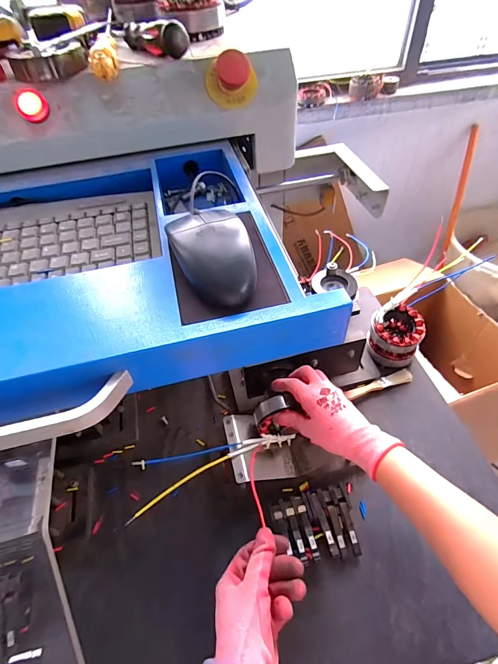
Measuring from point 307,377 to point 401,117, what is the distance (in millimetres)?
1114

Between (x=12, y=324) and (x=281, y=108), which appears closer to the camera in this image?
(x=12, y=324)

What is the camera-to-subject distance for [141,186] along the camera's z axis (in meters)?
0.407

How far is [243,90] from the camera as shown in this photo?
16.10 inches

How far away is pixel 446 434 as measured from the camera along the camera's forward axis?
55.5 centimetres

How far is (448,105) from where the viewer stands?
1.148 m

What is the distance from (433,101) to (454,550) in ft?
4.296

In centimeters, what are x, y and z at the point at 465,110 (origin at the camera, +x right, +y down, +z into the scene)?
(71.3, -72.8, 116.5)

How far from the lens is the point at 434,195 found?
1369mm

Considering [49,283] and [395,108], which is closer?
[49,283]

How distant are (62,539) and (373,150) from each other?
136.3 cm

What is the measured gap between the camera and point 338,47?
1.179 metres

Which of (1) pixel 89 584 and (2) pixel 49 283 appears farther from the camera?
(1) pixel 89 584

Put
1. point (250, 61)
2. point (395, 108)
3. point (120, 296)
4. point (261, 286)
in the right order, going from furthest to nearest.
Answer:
point (395, 108) > point (250, 61) > point (120, 296) > point (261, 286)

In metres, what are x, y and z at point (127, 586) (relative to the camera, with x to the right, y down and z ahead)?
(-0.160, 0.335, 0.466)

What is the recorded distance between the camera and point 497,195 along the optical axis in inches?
55.72

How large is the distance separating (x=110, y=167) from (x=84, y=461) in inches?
16.86

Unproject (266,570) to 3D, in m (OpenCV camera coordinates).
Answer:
(0.017, 0.237, 0.352)

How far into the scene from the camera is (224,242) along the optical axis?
0.853 feet

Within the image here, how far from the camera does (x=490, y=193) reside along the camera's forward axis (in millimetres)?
1418

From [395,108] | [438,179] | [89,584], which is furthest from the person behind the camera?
[438,179]

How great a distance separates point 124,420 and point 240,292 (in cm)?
43.6

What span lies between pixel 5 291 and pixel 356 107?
3.872ft
